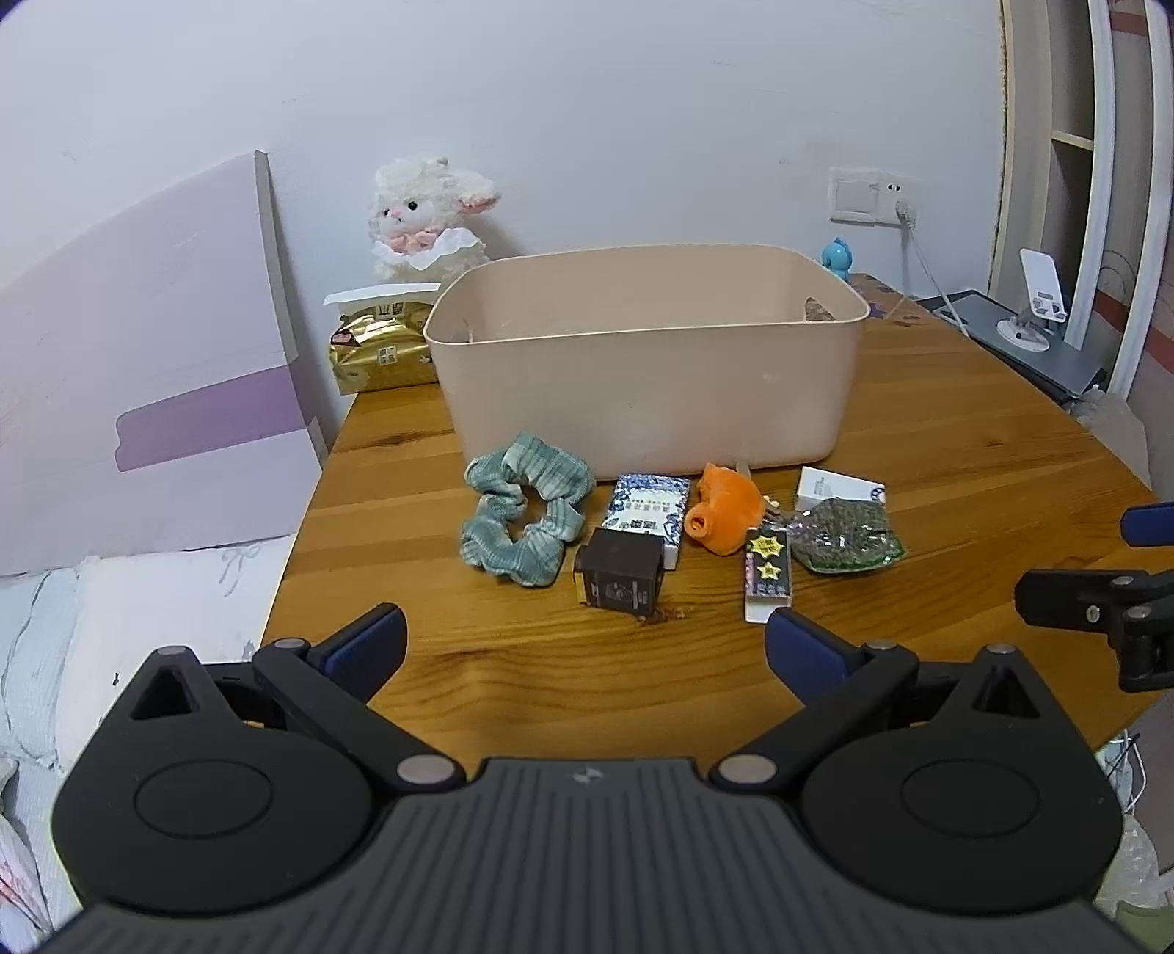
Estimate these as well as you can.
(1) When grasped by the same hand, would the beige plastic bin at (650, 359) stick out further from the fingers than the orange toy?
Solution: yes
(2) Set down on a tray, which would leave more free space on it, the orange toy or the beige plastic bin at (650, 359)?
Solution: the orange toy
